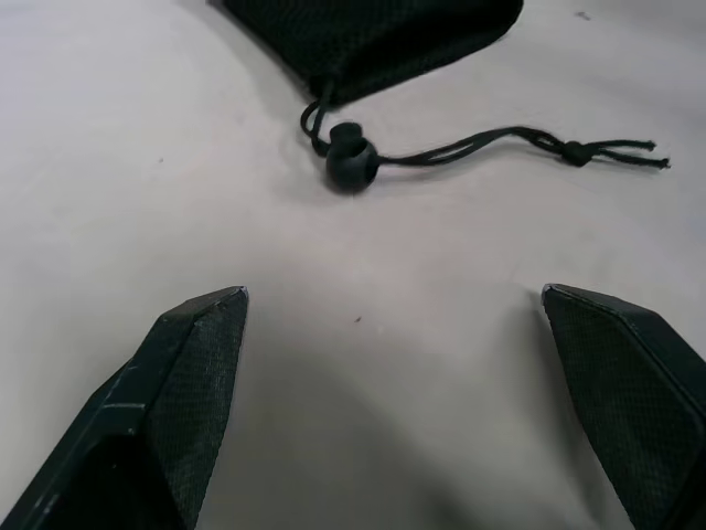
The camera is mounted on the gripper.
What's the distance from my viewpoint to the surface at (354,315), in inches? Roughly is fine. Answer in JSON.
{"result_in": 4}
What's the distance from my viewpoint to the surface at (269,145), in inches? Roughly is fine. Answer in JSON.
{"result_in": 6}
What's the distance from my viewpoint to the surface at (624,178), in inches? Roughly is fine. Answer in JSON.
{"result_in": 5}
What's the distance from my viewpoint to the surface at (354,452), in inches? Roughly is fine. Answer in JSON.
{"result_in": 3}
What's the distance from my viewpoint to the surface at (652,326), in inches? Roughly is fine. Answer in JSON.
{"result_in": 3}
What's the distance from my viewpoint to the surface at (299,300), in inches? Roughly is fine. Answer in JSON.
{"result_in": 4}
